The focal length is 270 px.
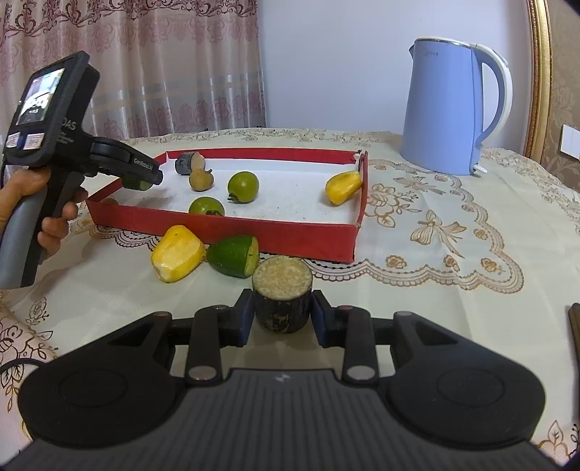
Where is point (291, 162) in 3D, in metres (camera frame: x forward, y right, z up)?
(0.373, 0.013, 0.094)

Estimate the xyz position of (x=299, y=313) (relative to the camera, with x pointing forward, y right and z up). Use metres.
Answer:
(0.132, 0.009, -0.043)

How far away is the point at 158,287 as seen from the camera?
0.197 m

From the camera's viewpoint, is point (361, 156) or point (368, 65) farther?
point (368, 65)

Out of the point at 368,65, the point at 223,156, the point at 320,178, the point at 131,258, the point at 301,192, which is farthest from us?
the point at 368,65

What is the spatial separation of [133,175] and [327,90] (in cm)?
113.0

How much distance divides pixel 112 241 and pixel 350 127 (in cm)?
113.0

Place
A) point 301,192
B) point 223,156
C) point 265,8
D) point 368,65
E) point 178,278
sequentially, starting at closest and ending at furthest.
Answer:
point 178,278
point 301,192
point 223,156
point 368,65
point 265,8

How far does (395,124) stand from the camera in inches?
40.07

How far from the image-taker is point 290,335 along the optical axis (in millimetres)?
157

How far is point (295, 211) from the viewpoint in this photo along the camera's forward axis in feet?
0.937

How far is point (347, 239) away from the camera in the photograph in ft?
0.646

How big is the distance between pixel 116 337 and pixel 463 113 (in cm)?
48.7

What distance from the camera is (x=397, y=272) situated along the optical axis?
19.9cm

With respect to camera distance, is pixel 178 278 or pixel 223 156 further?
pixel 223 156

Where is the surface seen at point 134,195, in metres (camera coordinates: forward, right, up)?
(0.347, -0.212, 0.049)

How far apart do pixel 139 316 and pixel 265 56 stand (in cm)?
140.7

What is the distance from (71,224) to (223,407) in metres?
0.382

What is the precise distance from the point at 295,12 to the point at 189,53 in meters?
0.537

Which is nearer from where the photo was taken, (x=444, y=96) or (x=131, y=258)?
(x=131, y=258)

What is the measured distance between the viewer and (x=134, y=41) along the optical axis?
785 millimetres

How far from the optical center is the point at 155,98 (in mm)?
950

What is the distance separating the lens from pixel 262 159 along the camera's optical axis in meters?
0.383
